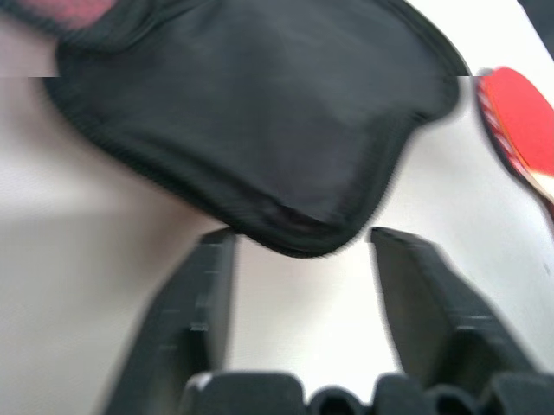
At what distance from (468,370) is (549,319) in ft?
0.790

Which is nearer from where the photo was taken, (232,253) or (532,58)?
(232,253)

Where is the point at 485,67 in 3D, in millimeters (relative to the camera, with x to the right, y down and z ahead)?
(220, -151, 356)

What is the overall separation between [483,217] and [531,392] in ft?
0.743

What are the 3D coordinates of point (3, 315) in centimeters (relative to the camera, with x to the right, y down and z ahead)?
(-8.0, 3.1, 9.8)

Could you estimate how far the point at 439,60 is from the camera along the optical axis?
30.1 centimetres

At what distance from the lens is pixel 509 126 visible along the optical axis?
1.042ft

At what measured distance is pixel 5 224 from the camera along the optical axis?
0.105m

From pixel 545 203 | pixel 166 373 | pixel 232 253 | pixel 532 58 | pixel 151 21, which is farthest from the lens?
pixel 532 58

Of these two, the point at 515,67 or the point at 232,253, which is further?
the point at 515,67

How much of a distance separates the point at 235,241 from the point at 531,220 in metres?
0.300

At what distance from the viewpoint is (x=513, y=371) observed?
0.064 metres

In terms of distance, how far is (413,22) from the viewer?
0.307 meters

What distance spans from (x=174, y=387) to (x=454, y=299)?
5.9 cm

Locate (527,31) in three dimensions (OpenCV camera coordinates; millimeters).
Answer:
(360, -256, 484)

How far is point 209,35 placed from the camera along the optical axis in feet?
0.549

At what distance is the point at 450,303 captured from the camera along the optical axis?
0.068 m

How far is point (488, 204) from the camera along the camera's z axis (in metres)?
0.262

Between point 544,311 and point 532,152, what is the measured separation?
0.157 meters

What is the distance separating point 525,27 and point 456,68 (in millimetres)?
288

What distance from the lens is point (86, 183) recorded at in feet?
0.381

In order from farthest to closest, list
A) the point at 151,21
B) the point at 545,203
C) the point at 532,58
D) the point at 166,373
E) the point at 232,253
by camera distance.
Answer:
the point at 532,58 → the point at 545,203 → the point at 151,21 → the point at 232,253 → the point at 166,373

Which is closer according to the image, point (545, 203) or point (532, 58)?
point (545, 203)
